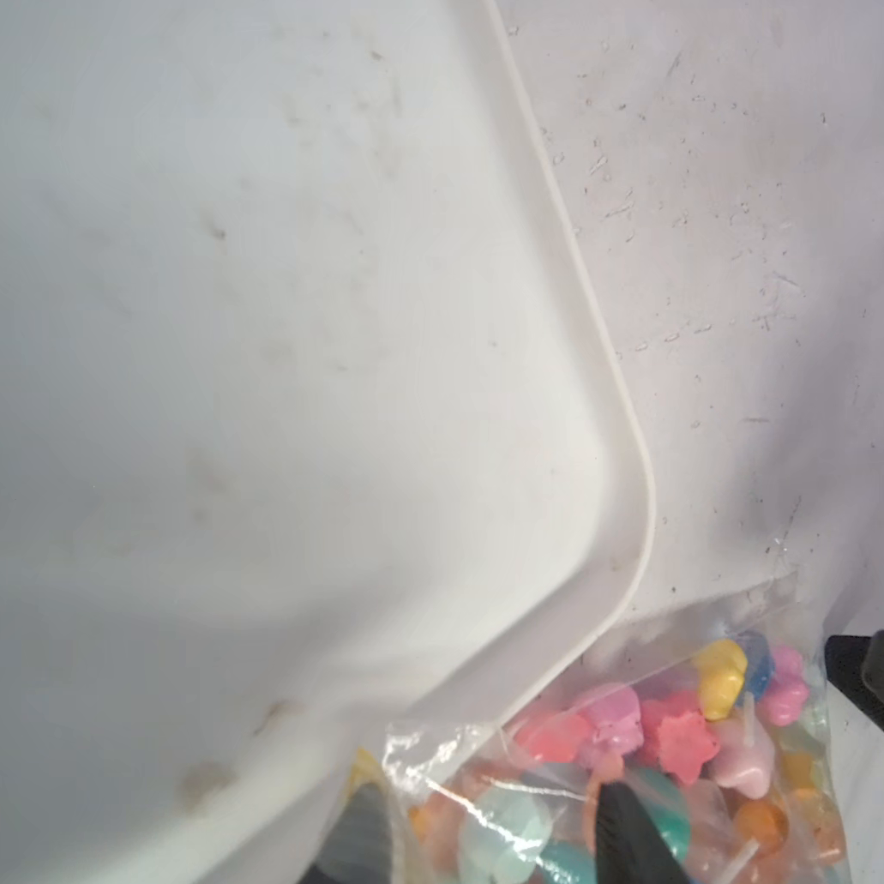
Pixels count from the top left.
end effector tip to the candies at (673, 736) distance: 0.08 metres.
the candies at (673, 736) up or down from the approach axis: Down.
